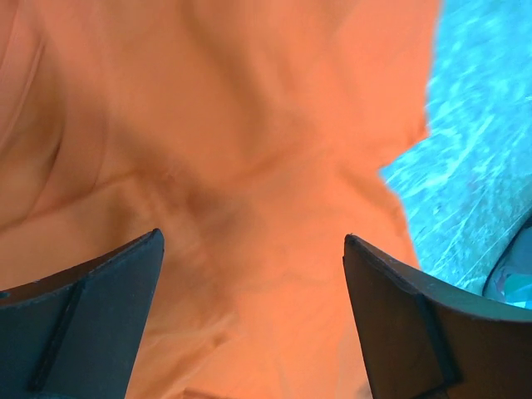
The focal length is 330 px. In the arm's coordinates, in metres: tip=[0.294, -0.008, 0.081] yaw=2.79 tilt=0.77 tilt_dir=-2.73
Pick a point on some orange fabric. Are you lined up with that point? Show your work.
Orange fabric: at (235, 125)
Where the gripper would land if lowered straight down: (194, 197)
Gap right in the image ≈ 0.029 m
Gap up in the image ≈ 0.042 m
Image right, in the arm's axes = (cos(yaw), sin(yaw)) = (cos(2.79), sin(2.79)) = (-0.939, 0.344)
Image up, in the arm's axes = (-sin(yaw), cos(yaw)) = (-0.344, -0.939)
Move = gap right × image right + gap up × image up = 0.029 × (-0.939, 0.344) + 0.042 × (-0.344, -0.939) = (-0.042, -0.029) m
New position = tip + move = (0.294, -0.008) + (-0.042, -0.029) = (0.252, -0.037) m
Distance to move = √((-0.042)² + (-0.029)²) = 0.051 m
Lined up (within 0.02 m)? 0.051 ≥ 0.02, so no
